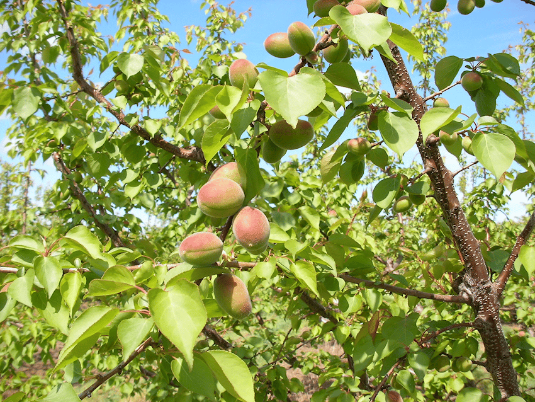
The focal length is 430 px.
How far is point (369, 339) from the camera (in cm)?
52.6
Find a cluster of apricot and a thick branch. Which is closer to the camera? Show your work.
Cluster of apricot: at (243, 230), depth: about 38.0 cm
Thick branch: at (405, 291), depth: about 50.7 cm
Depths: 38.0 < 50.7
Answer: cluster of apricot
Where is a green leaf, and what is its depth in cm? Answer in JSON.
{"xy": [179, 315], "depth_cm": 29.2}
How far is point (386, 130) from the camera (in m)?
0.385
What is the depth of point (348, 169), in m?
0.496
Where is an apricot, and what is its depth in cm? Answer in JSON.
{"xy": [220, 198], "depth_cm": 37.6}
